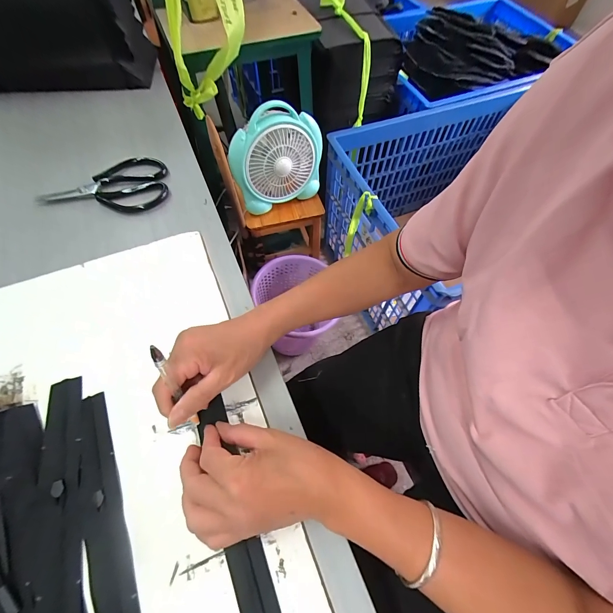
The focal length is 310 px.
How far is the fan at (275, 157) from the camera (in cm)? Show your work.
Opposite edges: (267, 101), (267, 212)
Actual span across the view ≈ 28.7 cm
Span in the image = 212 − 101 = 111 px
Distance from the camera = focal length × actual span ÷ span in the image = 310 × 28.7 ÷ 111 = 80.2 cm
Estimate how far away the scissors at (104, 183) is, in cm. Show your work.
Opposite edges: (40, 204), (152, 158)
Actual span across the view ≈ 18.2 cm
Span in the image = √((152 − 40)² + (204 − 158)²) = 121 px
Distance from the camera = focal length × actual span ÷ span in the image = 310 × 18.2 ÷ 121 = 46.6 cm
